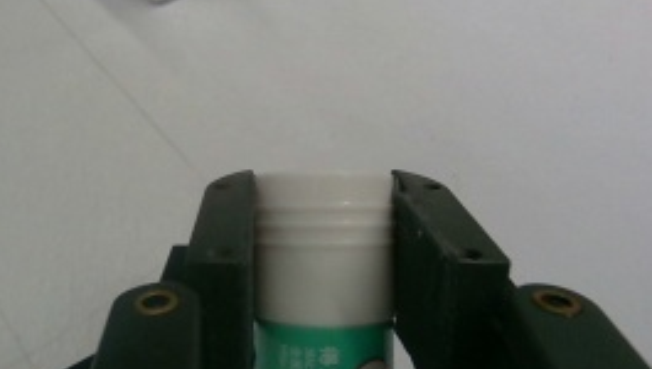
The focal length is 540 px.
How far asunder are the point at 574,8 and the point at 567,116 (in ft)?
0.28

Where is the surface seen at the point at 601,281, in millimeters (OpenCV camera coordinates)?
(108, 38, 221)

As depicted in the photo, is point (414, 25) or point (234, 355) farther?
point (414, 25)

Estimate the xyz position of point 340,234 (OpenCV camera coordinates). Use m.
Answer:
(0.002, 0.008, 0.090)

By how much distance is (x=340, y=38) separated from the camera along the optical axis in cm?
28.3

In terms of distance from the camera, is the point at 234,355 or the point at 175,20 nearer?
the point at 234,355

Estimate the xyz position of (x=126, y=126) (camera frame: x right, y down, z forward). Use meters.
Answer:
(-0.091, -0.026, 0.236)

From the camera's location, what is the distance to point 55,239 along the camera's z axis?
203 millimetres

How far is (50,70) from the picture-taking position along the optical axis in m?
0.25

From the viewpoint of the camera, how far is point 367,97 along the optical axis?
0.26 m

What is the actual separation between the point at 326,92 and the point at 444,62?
6.5 centimetres

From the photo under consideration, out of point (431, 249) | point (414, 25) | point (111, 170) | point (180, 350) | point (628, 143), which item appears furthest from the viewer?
point (414, 25)

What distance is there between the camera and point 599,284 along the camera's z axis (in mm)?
221

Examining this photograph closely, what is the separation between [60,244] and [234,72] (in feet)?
0.38

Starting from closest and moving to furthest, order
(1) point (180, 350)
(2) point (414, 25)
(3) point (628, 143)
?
(1) point (180, 350), (3) point (628, 143), (2) point (414, 25)

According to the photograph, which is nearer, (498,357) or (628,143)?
(498,357)

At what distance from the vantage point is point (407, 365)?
0.634 ft

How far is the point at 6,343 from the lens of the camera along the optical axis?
179 millimetres

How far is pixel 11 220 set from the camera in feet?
0.67

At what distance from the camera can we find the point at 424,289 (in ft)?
0.27

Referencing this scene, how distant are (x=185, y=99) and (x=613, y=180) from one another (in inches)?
7.77

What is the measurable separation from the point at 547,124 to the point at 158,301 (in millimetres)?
237

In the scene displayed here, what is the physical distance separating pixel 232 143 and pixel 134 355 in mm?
184
